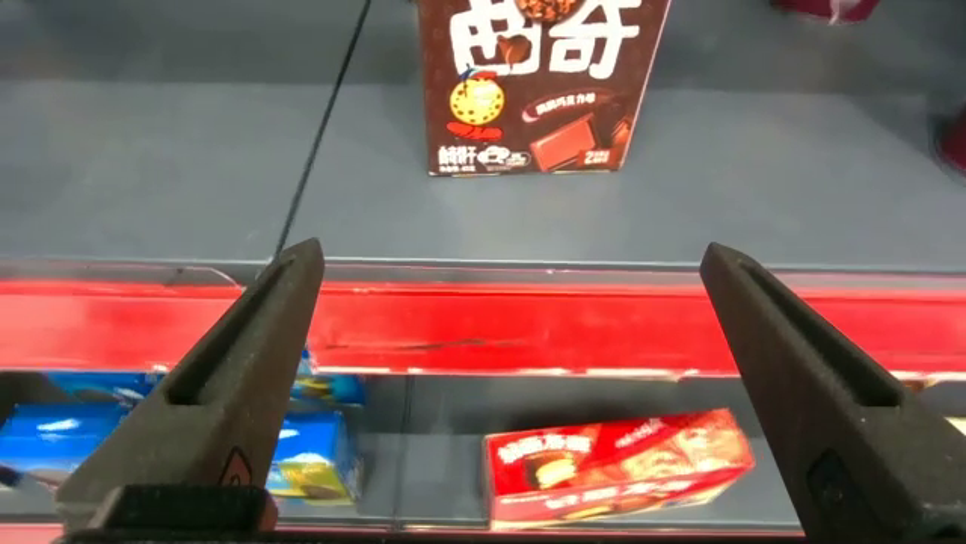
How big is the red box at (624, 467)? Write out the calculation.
Physical size ≈ 24.8 cm
Edges: (486, 483), (751, 454)
Size in the image = √((751 - 486)² + (483 - 454)²) = 267 px
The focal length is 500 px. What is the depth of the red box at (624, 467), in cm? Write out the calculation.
Distance = focal length · physical size / size in the image = 500 · 24.8 / 267 = 46.4 cm
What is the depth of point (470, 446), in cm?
57.6
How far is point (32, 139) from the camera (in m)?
0.250
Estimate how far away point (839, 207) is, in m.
0.220
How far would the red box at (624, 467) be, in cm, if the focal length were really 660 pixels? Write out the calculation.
Distance = focal length · physical size / size in the image = 660 · 24.8 / 267 = 61.3 cm
